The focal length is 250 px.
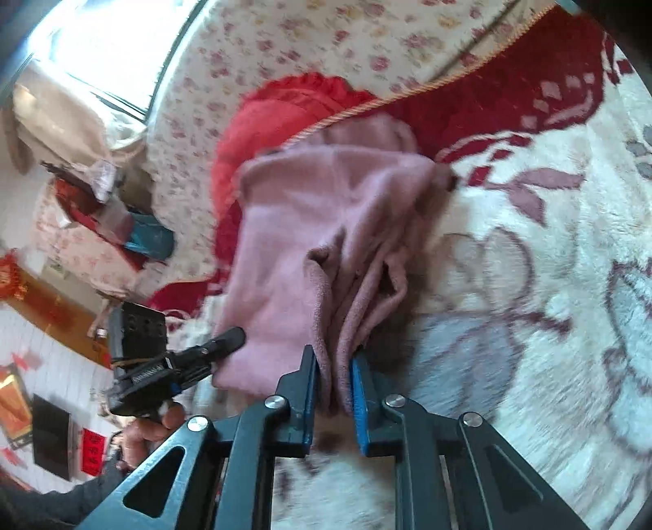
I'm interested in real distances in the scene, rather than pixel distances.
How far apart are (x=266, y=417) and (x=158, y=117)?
2.750 feet

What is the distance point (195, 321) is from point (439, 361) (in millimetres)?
545

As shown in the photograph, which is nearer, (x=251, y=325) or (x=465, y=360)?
(x=465, y=360)

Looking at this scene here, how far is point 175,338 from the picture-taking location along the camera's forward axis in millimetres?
582

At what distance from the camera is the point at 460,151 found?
0.177 meters

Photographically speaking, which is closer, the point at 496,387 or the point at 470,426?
the point at 470,426

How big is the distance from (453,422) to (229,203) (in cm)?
37.6

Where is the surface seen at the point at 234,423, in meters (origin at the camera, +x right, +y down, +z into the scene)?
(-0.030, 0.043, 0.069)

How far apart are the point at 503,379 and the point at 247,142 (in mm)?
382

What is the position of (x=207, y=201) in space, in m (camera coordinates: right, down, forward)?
(-0.345, -0.252, 0.632)

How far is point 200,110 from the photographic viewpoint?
418 millimetres

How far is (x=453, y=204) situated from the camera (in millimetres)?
147

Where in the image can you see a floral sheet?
[326,45]

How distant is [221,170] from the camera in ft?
1.183

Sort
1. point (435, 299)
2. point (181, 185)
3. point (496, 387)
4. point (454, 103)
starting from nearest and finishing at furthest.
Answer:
1. point (496, 387)
2. point (435, 299)
3. point (454, 103)
4. point (181, 185)

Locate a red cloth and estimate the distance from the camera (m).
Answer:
(261, 122), 0.281 m

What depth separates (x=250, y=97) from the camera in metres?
0.296

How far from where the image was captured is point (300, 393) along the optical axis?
3.32 inches

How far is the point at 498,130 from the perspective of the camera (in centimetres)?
15.0
